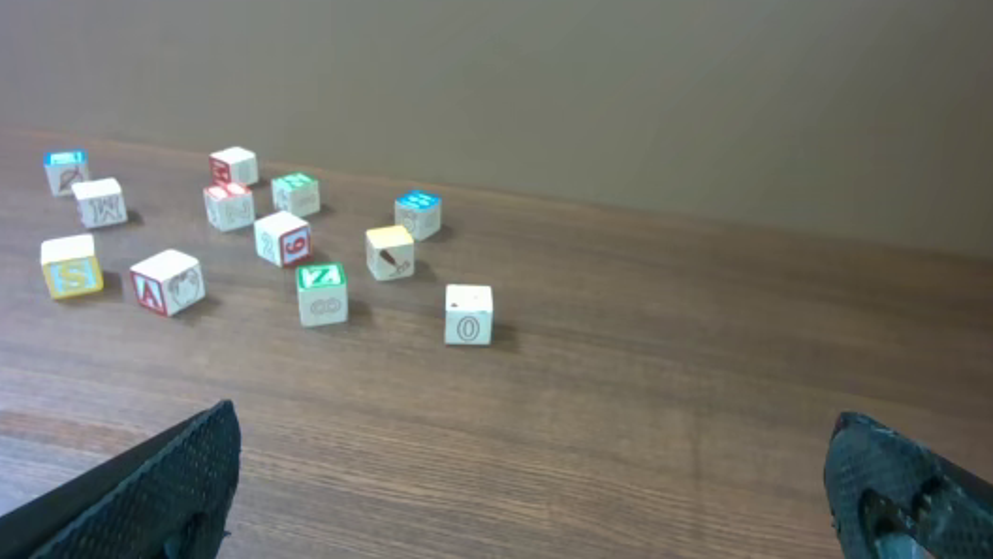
1. Along the approach direction, how far is the yellow-faced cube @ (x=70, y=255) past the fingertips?
11.2in
2. How far is the yellow-faced cube @ (x=70, y=255) displaced sideways from the gripper fingers?
left by 12.3in
